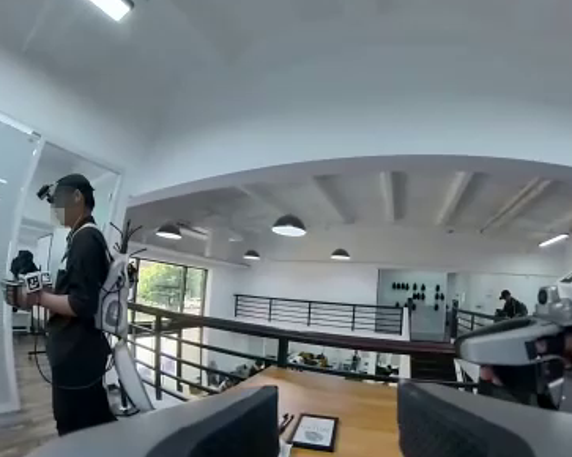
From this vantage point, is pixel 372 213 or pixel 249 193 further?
pixel 372 213

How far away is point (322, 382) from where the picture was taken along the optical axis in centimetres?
107.3

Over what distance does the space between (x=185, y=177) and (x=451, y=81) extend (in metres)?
2.334

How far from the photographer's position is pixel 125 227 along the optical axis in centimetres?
220.2

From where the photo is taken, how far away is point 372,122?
155.3 centimetres

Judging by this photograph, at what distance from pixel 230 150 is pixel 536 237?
27.853 feet

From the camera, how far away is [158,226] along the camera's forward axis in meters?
5.611

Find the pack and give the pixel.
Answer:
(281, 451)

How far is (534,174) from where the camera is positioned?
1088 millimetres

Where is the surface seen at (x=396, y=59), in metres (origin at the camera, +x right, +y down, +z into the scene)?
(0.804, -1.422, 1.648)

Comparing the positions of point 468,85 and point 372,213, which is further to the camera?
point 372,213

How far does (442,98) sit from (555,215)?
5.950 meters

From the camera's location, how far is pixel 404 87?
153.9 centimetres

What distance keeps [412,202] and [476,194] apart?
5.420 feet

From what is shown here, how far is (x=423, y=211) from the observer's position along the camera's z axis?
5.998 m

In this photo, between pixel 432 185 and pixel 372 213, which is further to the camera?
pixel 372 213

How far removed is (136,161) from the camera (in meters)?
2.671

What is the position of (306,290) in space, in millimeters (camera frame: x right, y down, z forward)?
(646, 2067, 7731)
